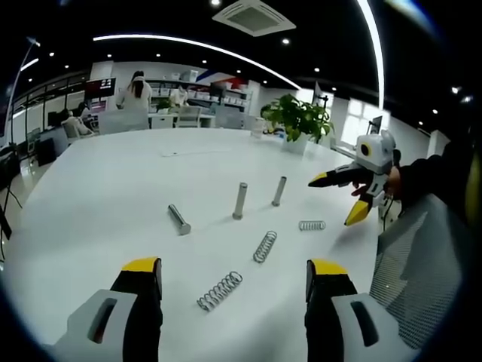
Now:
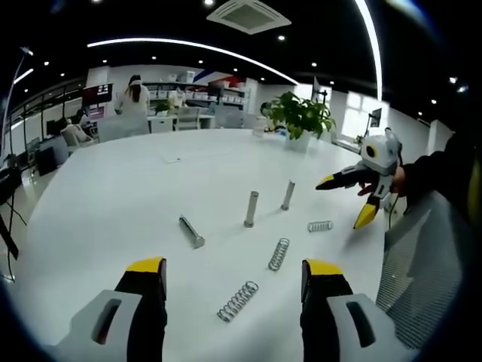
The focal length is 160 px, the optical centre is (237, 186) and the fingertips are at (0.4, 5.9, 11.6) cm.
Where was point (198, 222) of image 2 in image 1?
[187, 212]
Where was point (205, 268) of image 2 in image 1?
[190, 256]
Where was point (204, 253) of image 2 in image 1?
[191, 241]
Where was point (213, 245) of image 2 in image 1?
[200, 234]
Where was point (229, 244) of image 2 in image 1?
[216, 234]
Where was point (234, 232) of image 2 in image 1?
[223, 223]
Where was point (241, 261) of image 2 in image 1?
[226, 251]
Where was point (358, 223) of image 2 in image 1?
[349, 219]
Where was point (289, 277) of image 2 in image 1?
[276, 271]
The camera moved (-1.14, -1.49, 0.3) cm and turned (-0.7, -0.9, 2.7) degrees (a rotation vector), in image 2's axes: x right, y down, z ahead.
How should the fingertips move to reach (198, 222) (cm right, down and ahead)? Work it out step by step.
Match in image 1: (187, 212)
Lens distortion: small
With the camera's turn undone = (187, 212) rotated by (0.7, 0.9, -2.7) degrees = (191, 212)
Parallax in y = 212 − 222 = -10 px
Pixels from centre = 212 − 186 = 26 px
Depth = (focal length × move down − pixels from centre × move ahead) / parallax = (160 × (-1.49) − 26 × 0.3) / (-10) = (-238.4 − 7.8) / (-10) = -246.2 / (-10) = 24.6 cm
Right of the camera ≈ -6.4 cm
Down from the camera ≈ 5.7 cm
Offset = (right, down, depth) − fingertips = (-6.4, 5.7, 24.6) − (0.4, 5.9, 11.6) = (-6.8, -0.2, 13.0) cm
Between the fingers? no
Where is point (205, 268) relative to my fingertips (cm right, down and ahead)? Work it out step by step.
Match in image 1: (190, 256)
Lens distortion: too large to triangulate
Estimated depth ≈ 16.9 cm
Right of the camera ≈ -3.9 cm
Down from the camera ≈ 9.7 cm
Offset = (right, down, depth) − fingertips = (-3.9, 9.7, 16.9) − (0.4, 5.9, 11.6) = (-4.3, 3.8, 5.3) cm
Between the fingers? no
